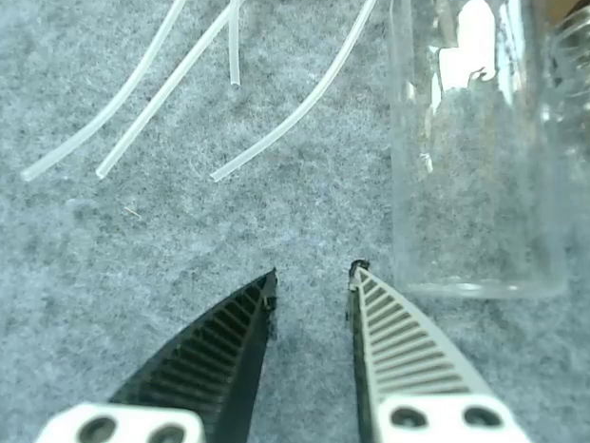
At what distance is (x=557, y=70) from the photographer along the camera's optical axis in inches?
5.35

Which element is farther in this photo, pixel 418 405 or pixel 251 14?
pixel 251 14

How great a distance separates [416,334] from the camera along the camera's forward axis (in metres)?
0.10

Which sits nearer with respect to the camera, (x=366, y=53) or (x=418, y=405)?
(x=418, y=405)

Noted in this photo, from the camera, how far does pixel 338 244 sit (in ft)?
0.44

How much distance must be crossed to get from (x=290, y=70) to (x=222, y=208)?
0.05 metres

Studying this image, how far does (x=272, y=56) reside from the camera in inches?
5.65

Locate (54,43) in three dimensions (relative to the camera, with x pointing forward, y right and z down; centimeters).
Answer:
(15.1, -8.4, -6.2)

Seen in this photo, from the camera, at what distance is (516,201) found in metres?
0.13

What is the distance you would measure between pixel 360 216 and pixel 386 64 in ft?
0.17

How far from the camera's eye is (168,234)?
0.459ft

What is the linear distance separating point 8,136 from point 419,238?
0.14 m

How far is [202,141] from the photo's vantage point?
0.467 feet

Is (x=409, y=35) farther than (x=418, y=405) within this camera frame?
Yes

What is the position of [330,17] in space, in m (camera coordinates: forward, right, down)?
(0.144, 0.012, -0.068)

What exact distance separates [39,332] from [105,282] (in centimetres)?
2.7

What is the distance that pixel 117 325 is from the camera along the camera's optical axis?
0.452ft

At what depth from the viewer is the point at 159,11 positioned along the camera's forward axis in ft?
0.49

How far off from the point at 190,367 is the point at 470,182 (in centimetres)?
9.9

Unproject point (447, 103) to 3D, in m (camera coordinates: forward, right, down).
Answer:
(0.138, 0.049, -0.038)

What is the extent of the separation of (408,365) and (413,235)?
2.18 inches
